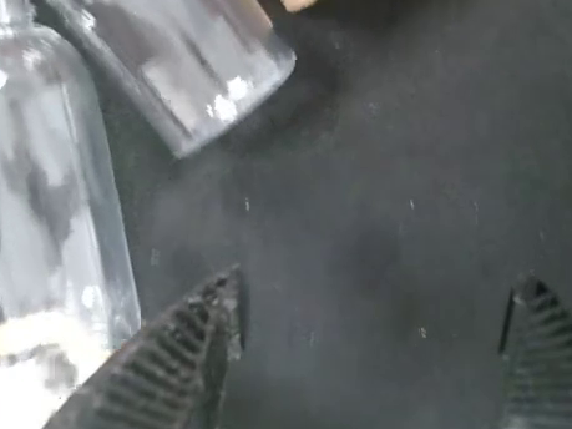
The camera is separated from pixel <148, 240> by 0.184 m.
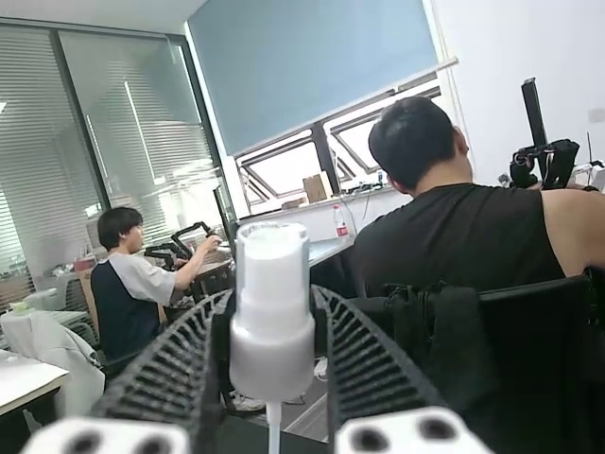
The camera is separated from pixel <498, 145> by 2.055 m.
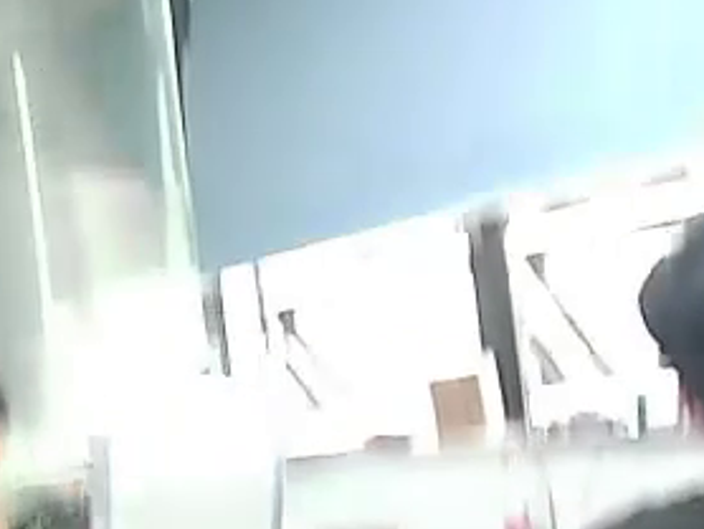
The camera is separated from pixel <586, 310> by 2.616 m.
